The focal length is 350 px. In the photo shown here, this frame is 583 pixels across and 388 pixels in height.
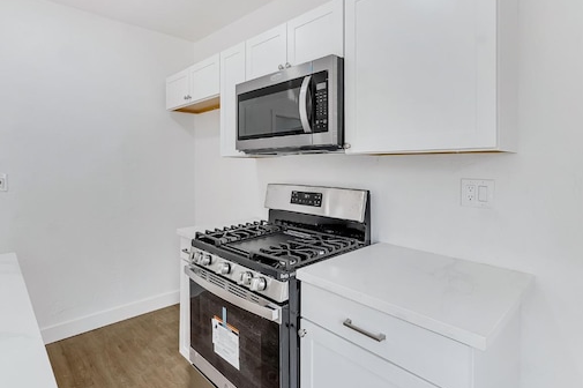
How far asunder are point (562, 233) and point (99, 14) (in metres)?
3.29

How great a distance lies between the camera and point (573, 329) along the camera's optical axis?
4.36 ft

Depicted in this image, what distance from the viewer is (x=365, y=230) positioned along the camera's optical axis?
1871 millimetres

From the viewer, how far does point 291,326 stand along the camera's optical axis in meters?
1.42

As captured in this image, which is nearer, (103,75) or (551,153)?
(551,153)

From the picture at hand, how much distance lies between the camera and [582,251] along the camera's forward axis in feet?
4.28

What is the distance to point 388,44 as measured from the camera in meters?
1.43

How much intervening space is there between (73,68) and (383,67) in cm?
243

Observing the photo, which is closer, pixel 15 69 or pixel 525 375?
pixel 525 375

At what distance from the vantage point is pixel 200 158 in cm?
333

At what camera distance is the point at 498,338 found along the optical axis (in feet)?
3.78

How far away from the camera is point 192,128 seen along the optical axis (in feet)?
11.0

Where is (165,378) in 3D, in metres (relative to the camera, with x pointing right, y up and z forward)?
(-0.80, -1.16, 2.23)

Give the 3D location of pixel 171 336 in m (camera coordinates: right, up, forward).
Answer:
(-0.95, -1.11, 2.74)

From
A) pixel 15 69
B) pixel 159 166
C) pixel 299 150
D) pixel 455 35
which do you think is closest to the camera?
pixel 455 35

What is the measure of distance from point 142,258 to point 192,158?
1033mm

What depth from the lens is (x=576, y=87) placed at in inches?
50.7

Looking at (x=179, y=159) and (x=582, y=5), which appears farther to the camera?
(x=179, y=159)

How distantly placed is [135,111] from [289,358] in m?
2.47

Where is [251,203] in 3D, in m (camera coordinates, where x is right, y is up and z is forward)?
(-0.32, -0.07, 2.75)

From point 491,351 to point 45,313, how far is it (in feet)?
9.51

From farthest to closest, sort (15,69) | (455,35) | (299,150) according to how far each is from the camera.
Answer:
(15,69) > (299,150) > (455,35)

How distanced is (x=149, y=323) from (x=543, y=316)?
2728 millimetres
